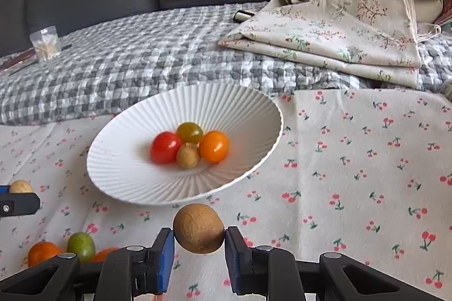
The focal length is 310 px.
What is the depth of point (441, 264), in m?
0.17
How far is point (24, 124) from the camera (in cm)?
55.0
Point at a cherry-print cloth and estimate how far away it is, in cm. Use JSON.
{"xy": [385, 179], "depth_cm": 25.8}
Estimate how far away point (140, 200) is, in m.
0.27
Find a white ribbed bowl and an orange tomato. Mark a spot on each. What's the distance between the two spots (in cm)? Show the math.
White ribbed bowl: at (121, 167), depth ≈ 33.7 cm
Orange tomato: at (215, 144), depth ≈ 31.6 cm
Difference in the image plane ≈ 10.4 cm
Depth difference = 33.7 - 31.6 = 2.1 cm
Straight-line distance = √(difference in the image plane² + depth difference²) = √(10.4² + 2.1²) = 10.6 cm
